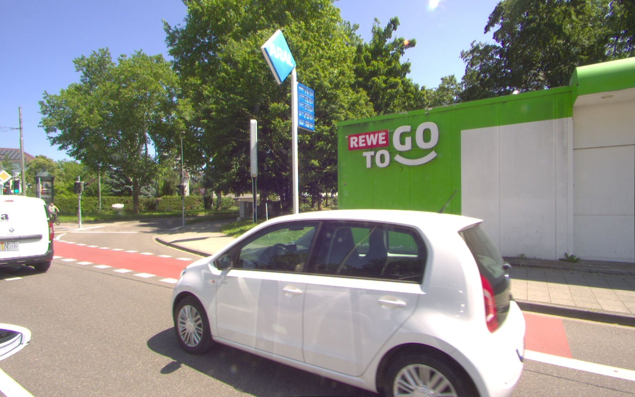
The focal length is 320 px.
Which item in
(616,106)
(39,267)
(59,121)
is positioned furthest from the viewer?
(59,121)

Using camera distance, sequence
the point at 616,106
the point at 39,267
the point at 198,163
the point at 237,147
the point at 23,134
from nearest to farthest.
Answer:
the point at 616,106 → the point at 39,267 → the point at 237,147 → the point at 23,134 → the point at 198,163

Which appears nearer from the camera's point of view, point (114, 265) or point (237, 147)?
point (114, 265)

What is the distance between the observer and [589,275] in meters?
6.32

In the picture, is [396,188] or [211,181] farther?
[211,181]

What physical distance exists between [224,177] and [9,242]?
52.1 feet

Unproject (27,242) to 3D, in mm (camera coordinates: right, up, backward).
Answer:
(-6396, -813, -7157)

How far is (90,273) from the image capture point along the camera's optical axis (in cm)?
749

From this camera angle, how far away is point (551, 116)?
7321 millimetres

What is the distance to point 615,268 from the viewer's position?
6.50m

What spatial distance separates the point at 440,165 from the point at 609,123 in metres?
3.48

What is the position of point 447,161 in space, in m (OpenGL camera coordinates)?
(3.39, 1.09, -8.50)

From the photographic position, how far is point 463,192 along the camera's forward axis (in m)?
8.31

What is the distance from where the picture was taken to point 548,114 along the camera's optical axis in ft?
24.1

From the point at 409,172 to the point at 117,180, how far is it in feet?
196

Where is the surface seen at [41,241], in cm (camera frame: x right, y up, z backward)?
(-629, -80, -738)

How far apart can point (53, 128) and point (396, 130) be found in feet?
130

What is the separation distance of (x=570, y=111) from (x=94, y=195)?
6126 centimetres

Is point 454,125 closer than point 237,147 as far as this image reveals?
Yes

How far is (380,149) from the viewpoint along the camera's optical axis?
9498 mm

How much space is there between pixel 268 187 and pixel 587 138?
22.6 m

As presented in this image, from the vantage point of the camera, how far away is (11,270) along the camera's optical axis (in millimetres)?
7864

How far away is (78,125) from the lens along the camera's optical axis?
36828 mm
